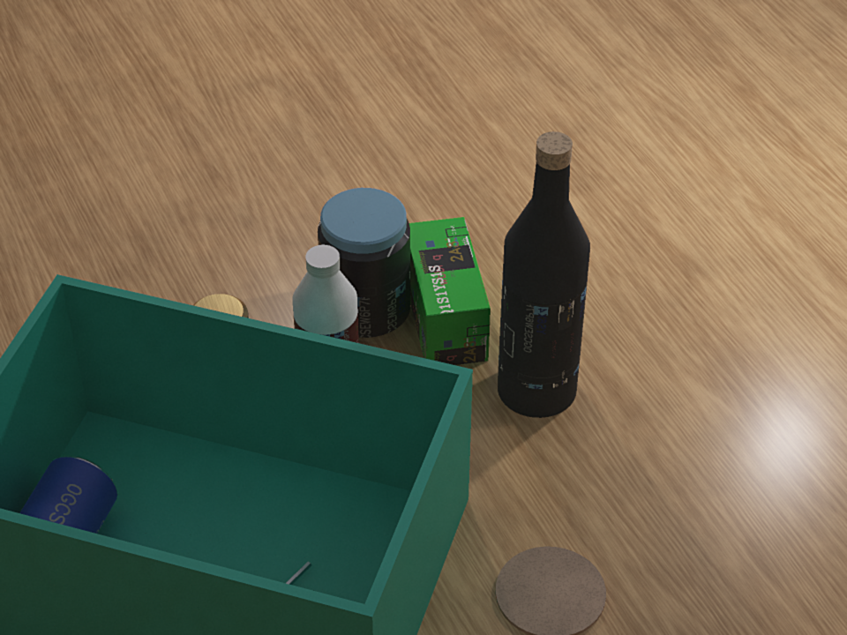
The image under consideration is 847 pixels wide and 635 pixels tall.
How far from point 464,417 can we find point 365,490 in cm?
15.9

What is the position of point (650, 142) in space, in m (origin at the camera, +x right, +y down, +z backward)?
(0.252, -0.194, -1.907)

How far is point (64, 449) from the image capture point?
1.58 metres

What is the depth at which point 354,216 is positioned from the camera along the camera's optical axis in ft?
5.34

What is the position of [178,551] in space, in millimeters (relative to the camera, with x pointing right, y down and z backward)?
(-214, 205, -1502)

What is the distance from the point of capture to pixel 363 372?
145.9cm

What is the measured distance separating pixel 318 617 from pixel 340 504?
0.27 m

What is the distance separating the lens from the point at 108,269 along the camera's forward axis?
1.76 metres

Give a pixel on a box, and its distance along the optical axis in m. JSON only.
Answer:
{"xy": [448, 293], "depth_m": 1.631}

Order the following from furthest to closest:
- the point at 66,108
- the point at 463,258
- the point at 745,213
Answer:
the point at 66,108, the point at 745,213, the point at 463,258

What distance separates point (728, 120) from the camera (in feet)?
6.35

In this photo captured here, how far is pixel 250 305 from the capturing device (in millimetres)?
1723

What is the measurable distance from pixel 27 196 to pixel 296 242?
0.30m

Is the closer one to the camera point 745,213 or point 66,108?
point 745,213

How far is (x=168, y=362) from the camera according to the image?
5.023 feet

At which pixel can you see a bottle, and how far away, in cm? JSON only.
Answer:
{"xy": [543, 291], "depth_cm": 150.1}

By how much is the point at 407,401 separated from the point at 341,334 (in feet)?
0.40

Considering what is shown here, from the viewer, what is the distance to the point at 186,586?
4.270ft

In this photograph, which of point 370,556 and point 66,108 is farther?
point 66,108
